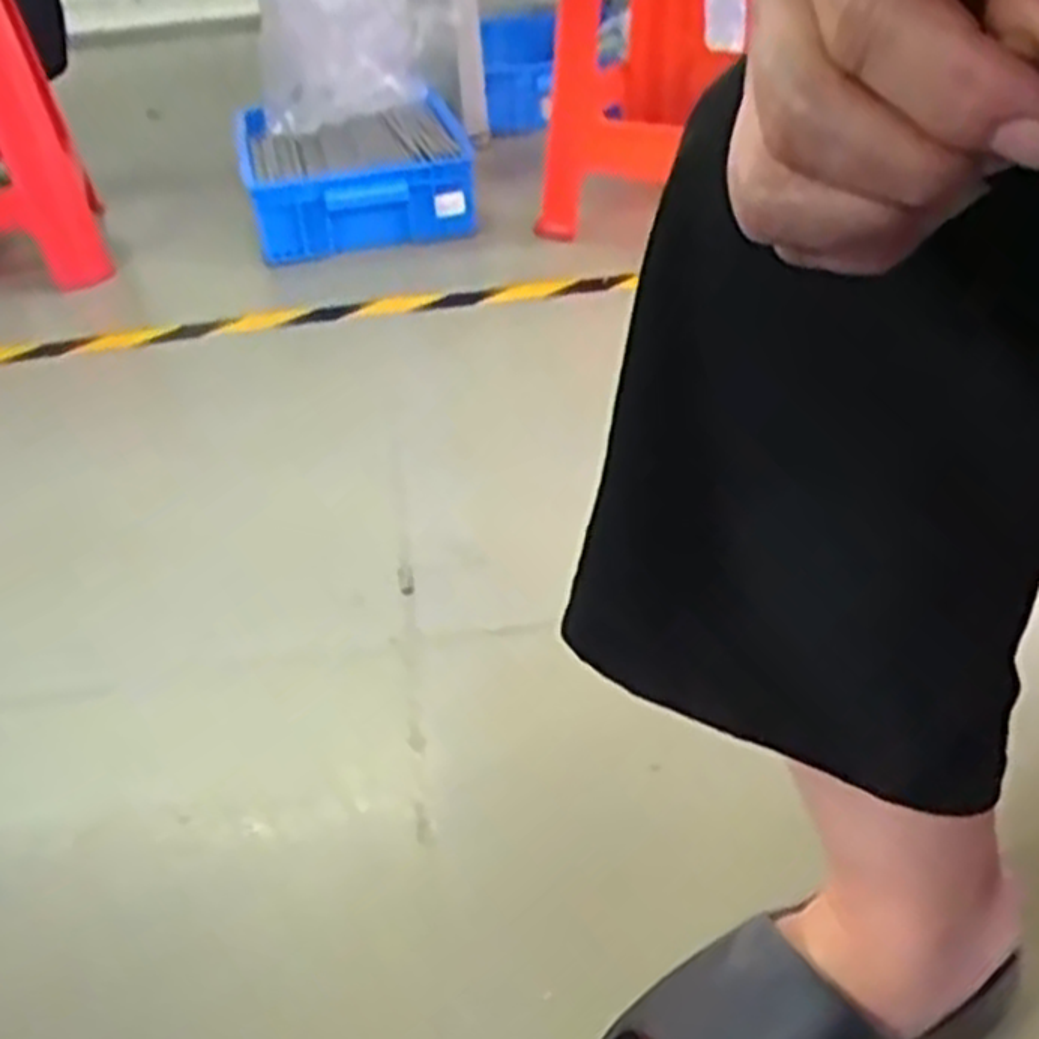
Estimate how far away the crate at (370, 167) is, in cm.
137.5
